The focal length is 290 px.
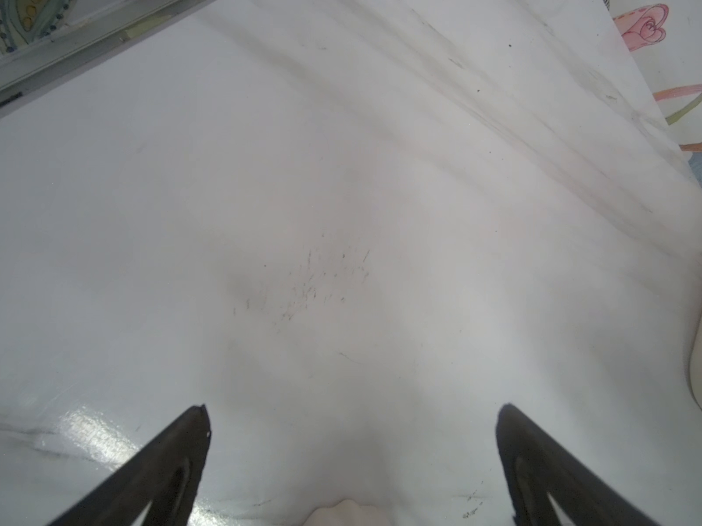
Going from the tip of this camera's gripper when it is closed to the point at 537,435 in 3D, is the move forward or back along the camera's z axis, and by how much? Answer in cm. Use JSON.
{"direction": "back", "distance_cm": 1.8}

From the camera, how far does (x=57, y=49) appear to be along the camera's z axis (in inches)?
7.40

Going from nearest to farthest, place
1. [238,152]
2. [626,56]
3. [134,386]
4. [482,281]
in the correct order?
[134,386] < [238,152] < [482,281] < [626,56]

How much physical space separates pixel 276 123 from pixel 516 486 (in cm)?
19.8

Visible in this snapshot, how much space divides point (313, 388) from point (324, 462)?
1.66 inches

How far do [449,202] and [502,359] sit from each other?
0.416ft

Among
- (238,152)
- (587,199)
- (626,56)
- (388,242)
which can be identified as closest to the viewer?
(238,152)

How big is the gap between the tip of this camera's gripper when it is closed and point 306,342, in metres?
0.091

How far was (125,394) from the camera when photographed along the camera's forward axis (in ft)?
0.487

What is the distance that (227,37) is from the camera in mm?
177

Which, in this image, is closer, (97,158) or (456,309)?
(97,158)

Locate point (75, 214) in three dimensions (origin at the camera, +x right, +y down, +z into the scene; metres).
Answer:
(-0.135, -0.023, 0.145)

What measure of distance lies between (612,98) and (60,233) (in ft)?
1.652

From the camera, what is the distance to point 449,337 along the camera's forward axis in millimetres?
222

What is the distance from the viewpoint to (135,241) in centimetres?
15.4

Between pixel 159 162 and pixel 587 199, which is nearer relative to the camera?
pixel 159 162

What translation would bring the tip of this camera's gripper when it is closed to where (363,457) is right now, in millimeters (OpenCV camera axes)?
(7, 68, 95)

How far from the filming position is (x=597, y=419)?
0.277m

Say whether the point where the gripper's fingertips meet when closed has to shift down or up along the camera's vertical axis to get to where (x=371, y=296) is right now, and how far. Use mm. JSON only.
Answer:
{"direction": "up", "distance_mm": 27}

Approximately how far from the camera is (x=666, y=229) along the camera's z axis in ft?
1.147

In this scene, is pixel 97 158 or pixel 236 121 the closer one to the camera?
pixel 97 158

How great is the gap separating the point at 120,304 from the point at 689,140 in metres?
0.638

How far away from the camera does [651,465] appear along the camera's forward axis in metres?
0.302

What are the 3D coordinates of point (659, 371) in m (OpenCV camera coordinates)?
(0.337, 0.110, 0.320)

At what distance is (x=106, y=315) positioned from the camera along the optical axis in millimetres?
147

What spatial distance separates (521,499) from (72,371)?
18.9cm

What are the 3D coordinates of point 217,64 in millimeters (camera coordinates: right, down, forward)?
(-79, -111, 174)
